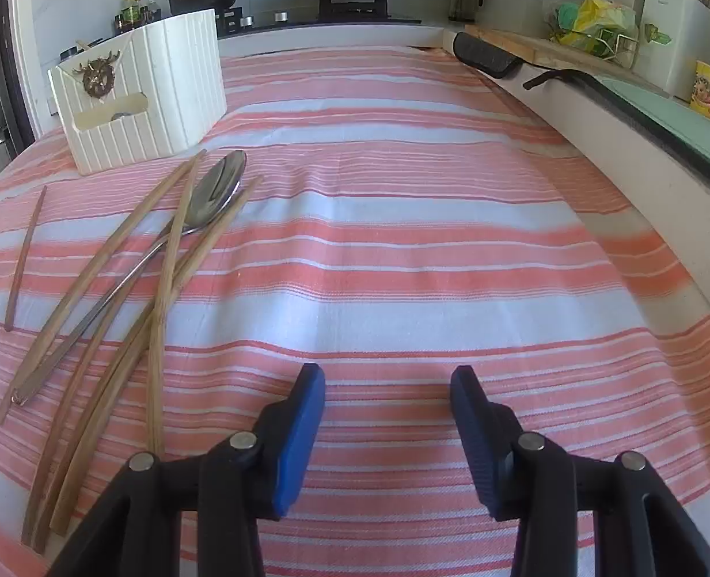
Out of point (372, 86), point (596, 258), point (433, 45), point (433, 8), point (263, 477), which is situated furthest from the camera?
point (433, 8)

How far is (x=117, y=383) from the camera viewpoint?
0.120 metres

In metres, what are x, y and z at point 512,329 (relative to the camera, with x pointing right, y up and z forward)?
(0.064, -0.017, 0.134)

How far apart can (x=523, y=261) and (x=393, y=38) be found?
0.656 metres

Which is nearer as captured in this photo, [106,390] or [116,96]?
[106,390]

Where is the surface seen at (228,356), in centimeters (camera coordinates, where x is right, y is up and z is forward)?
(-4.9, -2.6, 13.0)

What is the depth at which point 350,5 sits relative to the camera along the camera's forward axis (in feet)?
2.287

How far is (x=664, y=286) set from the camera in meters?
0.145

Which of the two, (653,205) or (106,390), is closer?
(106,390)

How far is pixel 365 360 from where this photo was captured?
0.130 metres

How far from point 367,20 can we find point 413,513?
2.936ft

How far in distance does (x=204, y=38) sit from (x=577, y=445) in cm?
39.7

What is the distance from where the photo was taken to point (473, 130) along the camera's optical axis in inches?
10.84

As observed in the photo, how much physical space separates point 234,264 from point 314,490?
0.112 metres

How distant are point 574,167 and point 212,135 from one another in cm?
32.0

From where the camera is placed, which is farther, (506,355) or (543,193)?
(543,193)

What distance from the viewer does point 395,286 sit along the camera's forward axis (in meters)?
0.154

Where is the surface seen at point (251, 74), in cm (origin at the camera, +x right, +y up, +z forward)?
(-17.1, 33.5, 47.0)

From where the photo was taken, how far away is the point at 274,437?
0.079 m

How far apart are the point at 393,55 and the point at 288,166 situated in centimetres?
46.4

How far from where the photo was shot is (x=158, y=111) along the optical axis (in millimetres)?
237

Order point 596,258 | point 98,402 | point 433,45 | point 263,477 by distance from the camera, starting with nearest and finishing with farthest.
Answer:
point 263,477 < point 98,402 < point 596,258 < point 433,45

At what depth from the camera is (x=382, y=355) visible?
13.1cm
